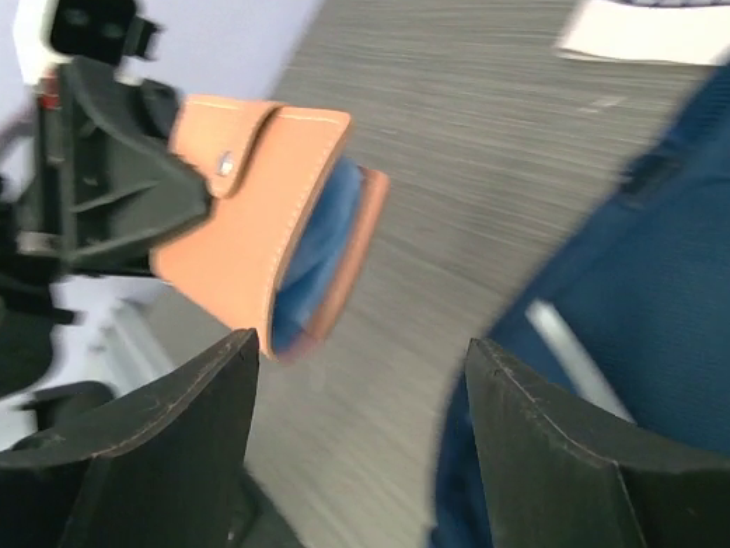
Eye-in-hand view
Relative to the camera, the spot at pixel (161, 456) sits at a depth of 81 millimeters.
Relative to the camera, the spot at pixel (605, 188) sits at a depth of 342 millimeters.
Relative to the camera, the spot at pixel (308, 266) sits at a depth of 177 millimeters.
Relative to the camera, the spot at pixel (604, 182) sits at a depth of 344 millimeters.
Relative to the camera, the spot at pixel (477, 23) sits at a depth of 472 millimeters.
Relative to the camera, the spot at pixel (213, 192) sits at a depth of 202 millimeters.
